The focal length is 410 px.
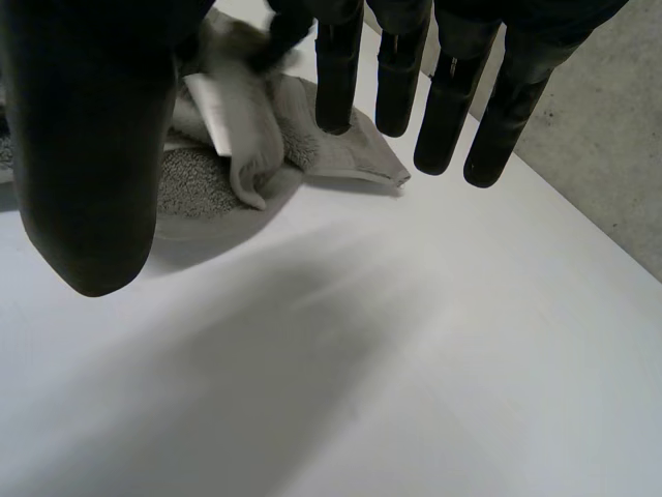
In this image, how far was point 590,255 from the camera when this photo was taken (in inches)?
20.91

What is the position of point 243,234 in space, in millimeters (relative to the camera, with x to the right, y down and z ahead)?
(-65, -8, 319)

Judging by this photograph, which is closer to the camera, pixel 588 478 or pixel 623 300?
pixel 588 478

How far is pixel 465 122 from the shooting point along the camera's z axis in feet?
2.168

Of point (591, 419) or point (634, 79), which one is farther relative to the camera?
point (634, 79)

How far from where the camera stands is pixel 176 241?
0.960 feet

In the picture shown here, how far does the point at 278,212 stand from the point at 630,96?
0.541 m

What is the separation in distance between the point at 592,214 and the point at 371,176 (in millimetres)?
427

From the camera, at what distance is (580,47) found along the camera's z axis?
582mm

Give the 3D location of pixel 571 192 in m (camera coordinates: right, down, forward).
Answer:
(0.385, -0.084, 0.638)

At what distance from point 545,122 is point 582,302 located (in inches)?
12.90

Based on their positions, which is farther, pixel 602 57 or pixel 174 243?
pixel 602 57

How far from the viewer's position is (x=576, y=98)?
1.975ft

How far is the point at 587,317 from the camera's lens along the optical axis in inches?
16.81

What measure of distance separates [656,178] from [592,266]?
0.184 metres

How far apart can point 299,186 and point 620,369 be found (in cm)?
36.0

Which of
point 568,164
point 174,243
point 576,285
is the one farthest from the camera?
point 568,164

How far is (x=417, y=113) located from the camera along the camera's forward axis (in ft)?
1.955

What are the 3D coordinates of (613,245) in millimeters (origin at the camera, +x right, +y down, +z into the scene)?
(421, 1, 594)

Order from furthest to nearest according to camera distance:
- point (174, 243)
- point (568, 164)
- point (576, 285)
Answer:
point (568, 164) → point (576, 285) → point (174, 243)

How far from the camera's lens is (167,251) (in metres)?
0.287

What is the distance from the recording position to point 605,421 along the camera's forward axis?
1.132 feet

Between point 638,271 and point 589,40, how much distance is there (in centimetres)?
33.5
